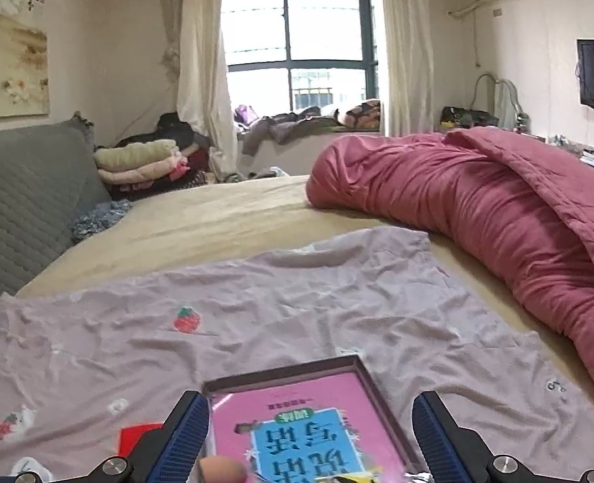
(1) What's the depth of the surface at (366, 184) in this frame? (Unit: m)
Solution: 1.11 m
(2) What's the depth of the surface at (269, 148) in this frame? (Unit: m)
Solution: 3.02 m
(3) What's the depth of the surface at (149, 44) in this frame? (Unit: m)
Solution: 2.43 m
(4) What's the depth of the surface at (286, 242) in this frame? (Unit: m)
Solution: 0.98 m
